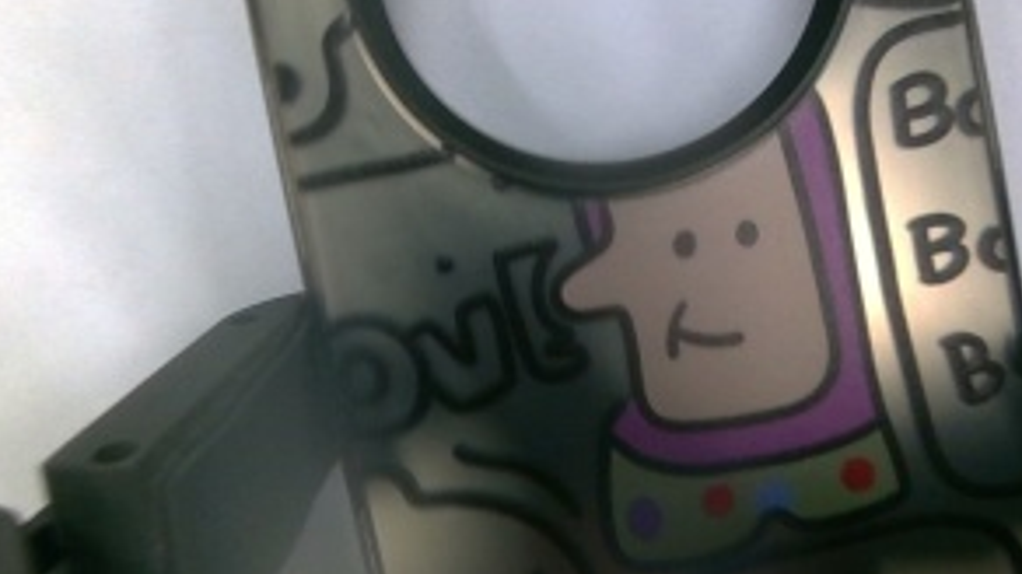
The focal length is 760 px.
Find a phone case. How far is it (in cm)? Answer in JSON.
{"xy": [691, 463], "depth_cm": 7.6}
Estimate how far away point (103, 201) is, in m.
0.095
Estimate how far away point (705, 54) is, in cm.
9.2
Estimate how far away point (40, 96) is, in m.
0.094
